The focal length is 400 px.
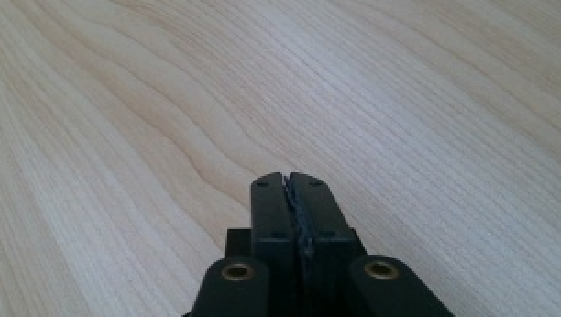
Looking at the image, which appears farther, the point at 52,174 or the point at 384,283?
the point at 52,174

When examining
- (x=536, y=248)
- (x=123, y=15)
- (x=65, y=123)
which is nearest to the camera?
(x=536, y=248)

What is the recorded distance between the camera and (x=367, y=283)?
2.64 inches

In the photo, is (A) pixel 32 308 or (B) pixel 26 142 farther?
(B) pixel 26 142

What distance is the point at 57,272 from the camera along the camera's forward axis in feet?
0.533

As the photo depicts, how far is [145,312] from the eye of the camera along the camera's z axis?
0.496 feet

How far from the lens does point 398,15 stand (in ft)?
0.642

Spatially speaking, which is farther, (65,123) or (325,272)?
(65,123)

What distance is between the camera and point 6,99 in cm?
20.6

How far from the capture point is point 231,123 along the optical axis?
182mm

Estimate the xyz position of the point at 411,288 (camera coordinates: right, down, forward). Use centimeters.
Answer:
(2.1, 2.1, 6.5)

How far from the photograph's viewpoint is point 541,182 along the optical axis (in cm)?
15.6

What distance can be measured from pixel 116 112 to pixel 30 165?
50mm

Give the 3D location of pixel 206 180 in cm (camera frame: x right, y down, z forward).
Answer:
(-3.3, 1.0, 17.2)

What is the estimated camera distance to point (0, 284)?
16.3 centimetres

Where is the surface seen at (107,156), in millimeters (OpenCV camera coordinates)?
(-82, -1, 183)

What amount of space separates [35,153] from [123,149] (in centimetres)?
4.8

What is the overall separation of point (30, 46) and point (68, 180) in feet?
0.310

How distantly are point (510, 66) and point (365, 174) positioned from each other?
0.258ft

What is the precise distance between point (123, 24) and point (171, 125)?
7.4cm

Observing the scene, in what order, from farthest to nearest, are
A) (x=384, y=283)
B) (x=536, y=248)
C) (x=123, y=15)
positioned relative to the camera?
1. (x=123, y=15)
2. (x=536, y=248)
3. (x=384, y=283)

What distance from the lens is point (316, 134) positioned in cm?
17.5
